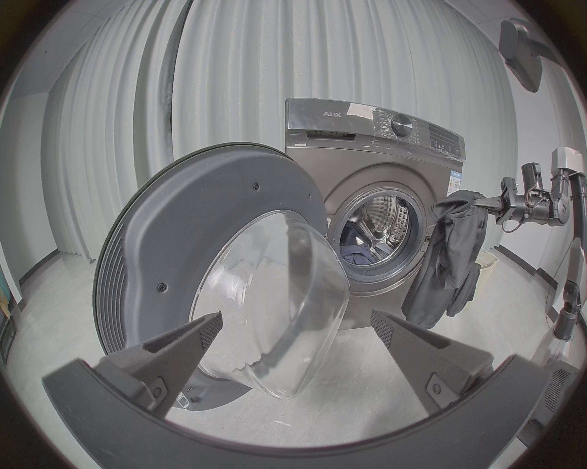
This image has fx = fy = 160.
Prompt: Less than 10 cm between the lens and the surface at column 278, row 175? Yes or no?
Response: no

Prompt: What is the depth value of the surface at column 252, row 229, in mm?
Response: 174 mm

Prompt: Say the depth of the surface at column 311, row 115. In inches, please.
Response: 12.4 in

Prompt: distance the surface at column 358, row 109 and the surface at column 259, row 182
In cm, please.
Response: 34.7 cm

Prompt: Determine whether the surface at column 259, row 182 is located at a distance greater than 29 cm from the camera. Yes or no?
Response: no

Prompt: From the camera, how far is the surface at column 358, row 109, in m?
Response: 0.310 m

